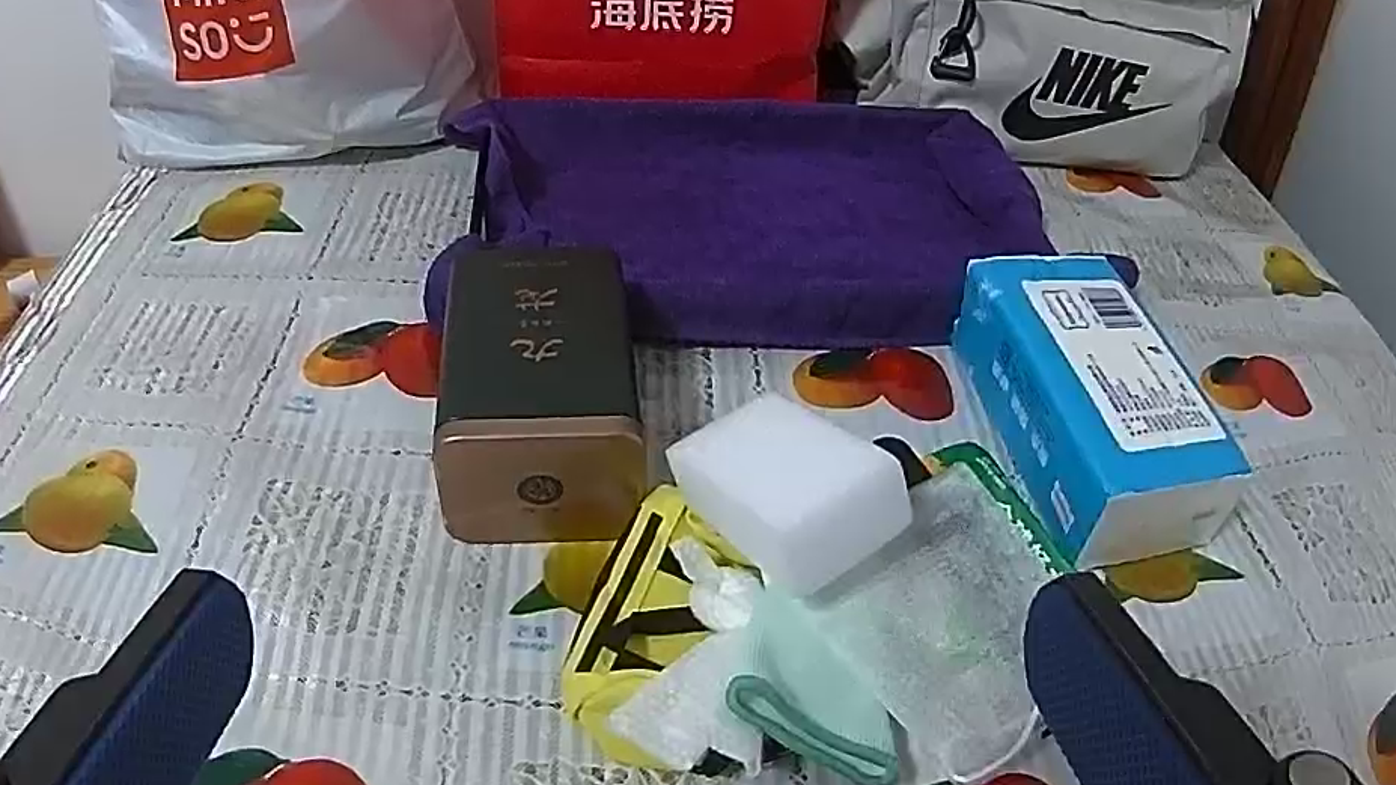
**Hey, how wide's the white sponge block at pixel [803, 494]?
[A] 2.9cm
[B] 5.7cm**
[B] 5.7cm

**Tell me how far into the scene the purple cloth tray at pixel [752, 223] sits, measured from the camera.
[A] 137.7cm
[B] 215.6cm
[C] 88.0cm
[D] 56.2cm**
[D] 56.2cm

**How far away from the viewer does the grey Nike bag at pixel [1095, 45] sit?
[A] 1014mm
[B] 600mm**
[B] 600mm

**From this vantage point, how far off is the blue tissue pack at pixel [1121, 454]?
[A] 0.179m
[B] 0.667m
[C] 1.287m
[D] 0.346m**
[D] 0.346m

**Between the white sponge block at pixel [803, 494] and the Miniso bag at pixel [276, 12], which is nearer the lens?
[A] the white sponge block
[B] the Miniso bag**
[A] the white sponge block

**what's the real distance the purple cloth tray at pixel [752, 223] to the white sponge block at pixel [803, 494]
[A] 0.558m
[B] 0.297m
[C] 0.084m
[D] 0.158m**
[B] 0.297m

